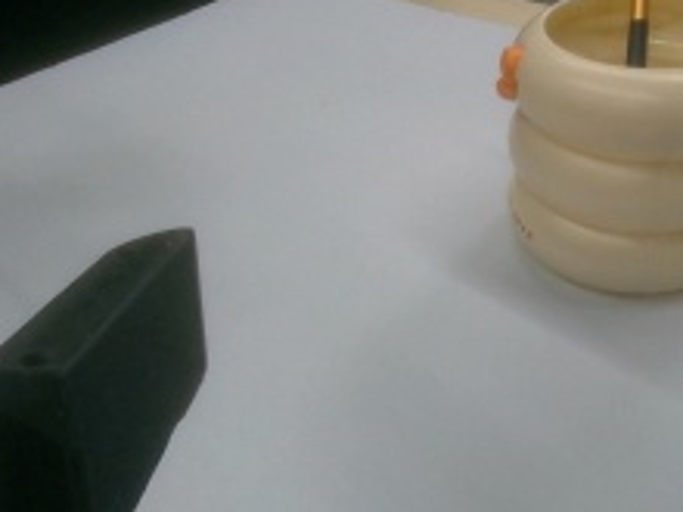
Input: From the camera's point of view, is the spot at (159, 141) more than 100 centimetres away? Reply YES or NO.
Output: NO
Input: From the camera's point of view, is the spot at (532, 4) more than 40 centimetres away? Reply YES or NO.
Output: YES
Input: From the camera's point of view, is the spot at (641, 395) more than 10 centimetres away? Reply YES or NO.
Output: YES
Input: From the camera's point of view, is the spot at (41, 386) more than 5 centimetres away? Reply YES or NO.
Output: YES
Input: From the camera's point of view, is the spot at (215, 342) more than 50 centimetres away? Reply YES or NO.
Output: NO
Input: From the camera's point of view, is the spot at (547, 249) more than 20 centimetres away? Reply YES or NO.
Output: YES
